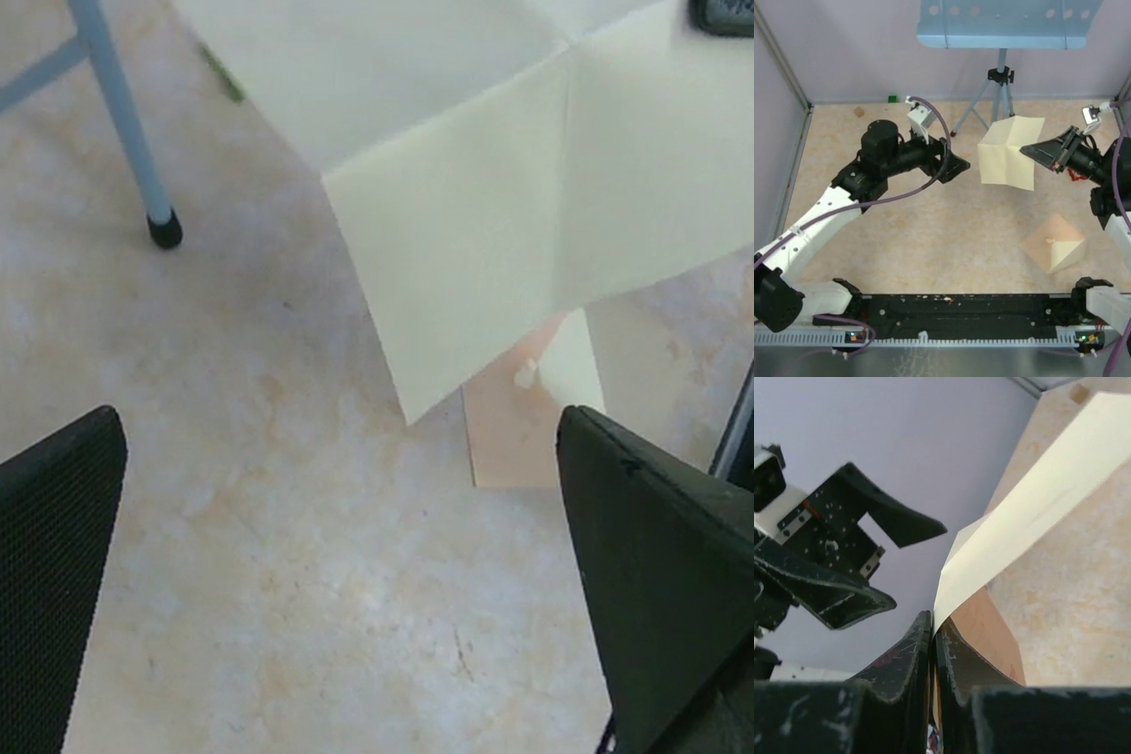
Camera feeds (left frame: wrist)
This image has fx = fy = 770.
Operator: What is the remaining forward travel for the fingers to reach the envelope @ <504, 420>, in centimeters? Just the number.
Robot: 20.1
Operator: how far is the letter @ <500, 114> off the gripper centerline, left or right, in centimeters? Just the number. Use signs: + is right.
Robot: +3.8
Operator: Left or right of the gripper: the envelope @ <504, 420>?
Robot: right
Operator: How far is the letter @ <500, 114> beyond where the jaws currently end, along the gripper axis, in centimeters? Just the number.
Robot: 7.7
